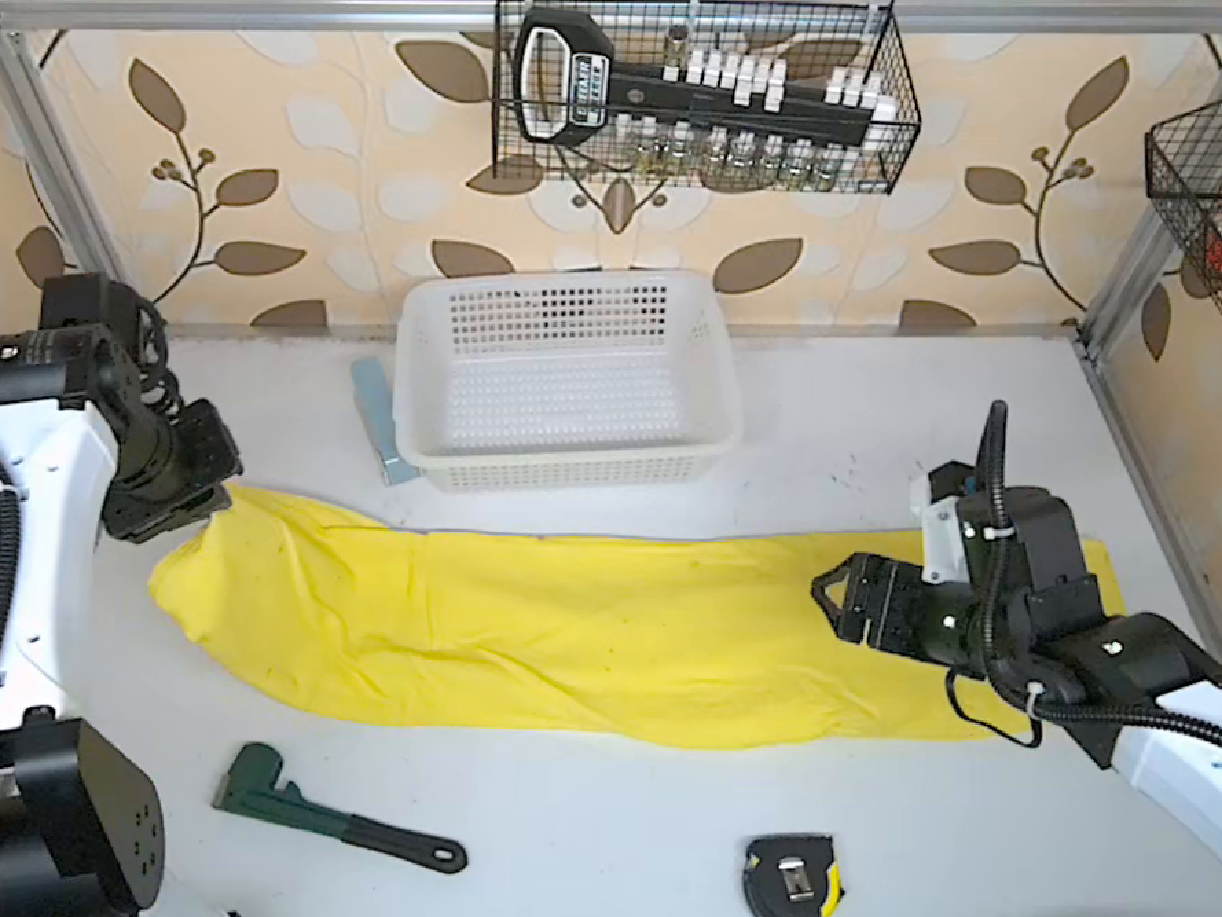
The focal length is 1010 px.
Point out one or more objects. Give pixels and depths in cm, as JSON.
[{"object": "green pipe wrench", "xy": [256, 784], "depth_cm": 86.7}, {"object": "white perforated plastic basket", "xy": [499, 380], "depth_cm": 119.0}, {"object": "black yellow tape measure", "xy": [795, 884], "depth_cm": 80.4}]
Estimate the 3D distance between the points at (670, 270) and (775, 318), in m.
0.155
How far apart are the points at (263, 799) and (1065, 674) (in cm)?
63.8
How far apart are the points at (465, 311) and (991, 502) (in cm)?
68.0
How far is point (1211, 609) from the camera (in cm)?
105.2
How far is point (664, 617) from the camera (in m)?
0.962
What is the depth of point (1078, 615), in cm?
61.3
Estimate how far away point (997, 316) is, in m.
1.254
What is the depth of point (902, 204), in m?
1.134
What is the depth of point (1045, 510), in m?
0.612
